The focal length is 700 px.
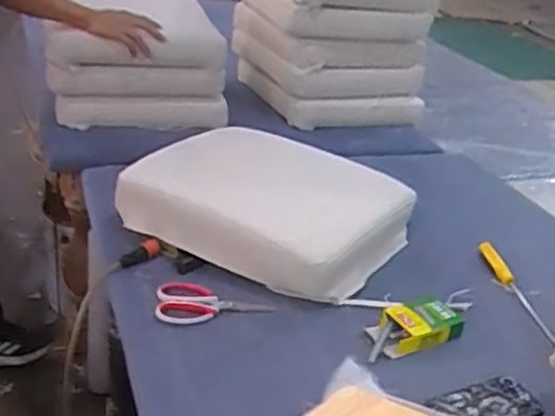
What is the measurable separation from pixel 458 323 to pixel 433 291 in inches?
5.09

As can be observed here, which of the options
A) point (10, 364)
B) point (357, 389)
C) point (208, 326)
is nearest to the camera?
point (357, 389)

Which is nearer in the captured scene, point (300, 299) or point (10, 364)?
point (300, 299)

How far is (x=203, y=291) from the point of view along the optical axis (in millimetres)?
1166

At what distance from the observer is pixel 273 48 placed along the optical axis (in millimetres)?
1872

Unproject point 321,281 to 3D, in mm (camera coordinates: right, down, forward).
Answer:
(74, 123, 1170)

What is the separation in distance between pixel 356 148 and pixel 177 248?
790mm

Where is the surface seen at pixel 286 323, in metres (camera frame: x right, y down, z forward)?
(0.014, 0.188, 1.141)

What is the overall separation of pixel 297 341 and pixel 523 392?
1.120 feet

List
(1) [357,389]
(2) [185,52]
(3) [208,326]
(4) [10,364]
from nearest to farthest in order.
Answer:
(1) [357,389], (3) [208,326], (2) [185,52], (4) [10,364]

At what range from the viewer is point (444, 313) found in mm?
1138

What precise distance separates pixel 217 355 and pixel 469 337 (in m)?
0.409

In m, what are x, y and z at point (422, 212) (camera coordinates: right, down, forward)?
(0.330, 0.010, 1.592)

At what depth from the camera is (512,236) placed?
57.32 inches

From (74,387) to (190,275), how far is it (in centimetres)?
100.1

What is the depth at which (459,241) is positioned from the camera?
1.481 metres

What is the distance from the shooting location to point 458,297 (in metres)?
1.245

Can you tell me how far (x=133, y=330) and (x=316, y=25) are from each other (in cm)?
97.6

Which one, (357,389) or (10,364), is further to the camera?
(10,364)

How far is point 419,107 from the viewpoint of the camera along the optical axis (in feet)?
6.618

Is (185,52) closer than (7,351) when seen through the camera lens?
Yes

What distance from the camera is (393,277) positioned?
51.16 inches

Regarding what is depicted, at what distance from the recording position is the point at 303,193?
136.7cm
